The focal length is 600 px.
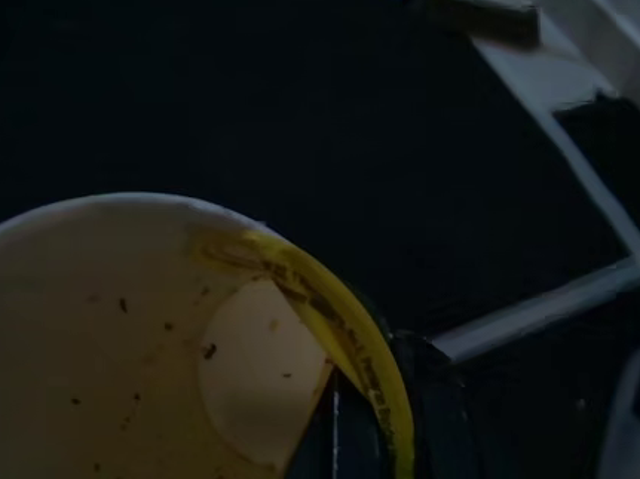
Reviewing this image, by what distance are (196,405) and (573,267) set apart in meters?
0.525

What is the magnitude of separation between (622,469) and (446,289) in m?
0.221

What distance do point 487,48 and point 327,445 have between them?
0.771 meters

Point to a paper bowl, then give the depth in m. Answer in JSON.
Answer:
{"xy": [80, 418], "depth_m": 0.134}

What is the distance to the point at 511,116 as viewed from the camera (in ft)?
2.304

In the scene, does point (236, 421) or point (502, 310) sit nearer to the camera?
point (236, 421)

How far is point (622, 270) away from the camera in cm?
59.7

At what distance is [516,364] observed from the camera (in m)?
0.555

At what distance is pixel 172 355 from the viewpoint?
151mm

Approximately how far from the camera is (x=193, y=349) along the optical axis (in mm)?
155

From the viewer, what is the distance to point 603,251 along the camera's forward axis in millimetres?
606

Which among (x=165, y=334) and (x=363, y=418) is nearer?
(x=363, y=418)

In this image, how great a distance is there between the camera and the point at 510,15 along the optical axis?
744 mm

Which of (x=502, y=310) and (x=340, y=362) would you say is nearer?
(x=340, y=362)

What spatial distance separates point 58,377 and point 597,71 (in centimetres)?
77.6

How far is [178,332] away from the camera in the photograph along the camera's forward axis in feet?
0.485

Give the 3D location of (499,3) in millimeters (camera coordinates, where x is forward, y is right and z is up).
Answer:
(738, 220, 288)

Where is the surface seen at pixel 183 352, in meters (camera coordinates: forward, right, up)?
(0.153, -0.034, -0.029)
